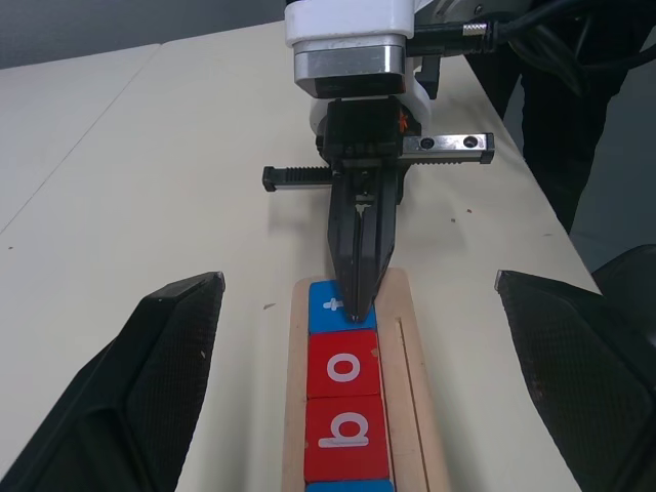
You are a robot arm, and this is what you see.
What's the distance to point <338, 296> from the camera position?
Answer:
188 mm
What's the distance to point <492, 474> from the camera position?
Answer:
161 mm
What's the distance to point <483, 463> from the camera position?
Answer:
164 mm
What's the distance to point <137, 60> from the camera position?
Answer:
578 mm
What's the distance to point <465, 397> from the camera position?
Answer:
184 mm
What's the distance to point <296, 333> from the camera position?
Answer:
177 mm
